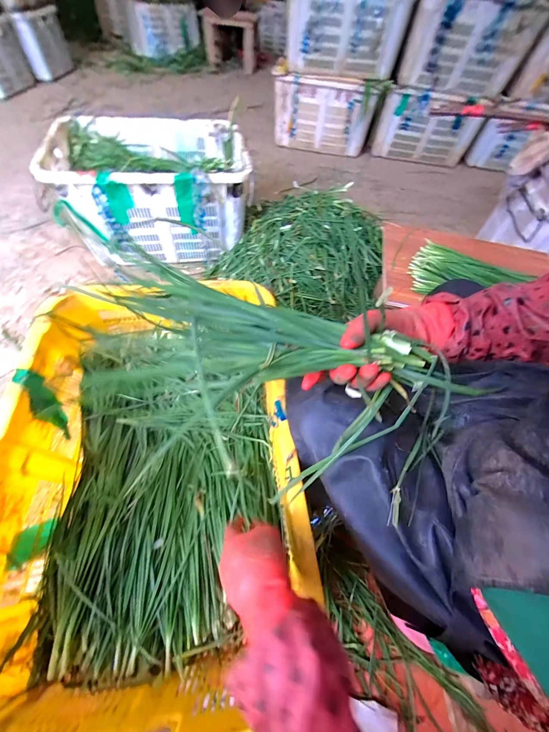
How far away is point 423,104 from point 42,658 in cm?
268.8

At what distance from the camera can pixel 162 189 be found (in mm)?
850

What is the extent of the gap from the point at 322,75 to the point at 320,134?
0.272 m

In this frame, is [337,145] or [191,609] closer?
[191,609]

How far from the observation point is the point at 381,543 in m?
0.340

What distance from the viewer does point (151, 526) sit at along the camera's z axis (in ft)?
1.627

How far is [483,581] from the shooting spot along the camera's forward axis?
0.765 feet

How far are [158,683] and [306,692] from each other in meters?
0.326

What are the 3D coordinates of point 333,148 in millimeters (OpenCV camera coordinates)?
(393, -1451, 1762)

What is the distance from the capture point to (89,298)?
0.584 meters

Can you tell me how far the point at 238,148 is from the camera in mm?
1035

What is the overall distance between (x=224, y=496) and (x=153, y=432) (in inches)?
8.68

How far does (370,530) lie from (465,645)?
14.1 cm

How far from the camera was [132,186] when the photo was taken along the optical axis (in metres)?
0.821

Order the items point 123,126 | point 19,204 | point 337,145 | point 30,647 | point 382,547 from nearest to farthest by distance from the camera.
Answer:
point 382,547 < point 30,647 < point 123,126 < point 19,204 < point 337,145

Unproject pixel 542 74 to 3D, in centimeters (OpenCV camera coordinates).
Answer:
(157.5, -170.9, 155.0)

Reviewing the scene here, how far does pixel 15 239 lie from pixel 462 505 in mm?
1688

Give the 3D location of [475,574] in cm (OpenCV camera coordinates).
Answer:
(18.5, 19.2, 24.3)

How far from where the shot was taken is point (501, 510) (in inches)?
9.42

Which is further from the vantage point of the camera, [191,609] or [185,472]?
[185,472]

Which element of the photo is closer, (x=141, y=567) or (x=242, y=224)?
(x=141, y=567)

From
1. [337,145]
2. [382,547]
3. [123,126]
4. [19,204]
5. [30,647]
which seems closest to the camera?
[382,547]

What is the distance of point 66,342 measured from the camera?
53.6 centimetres
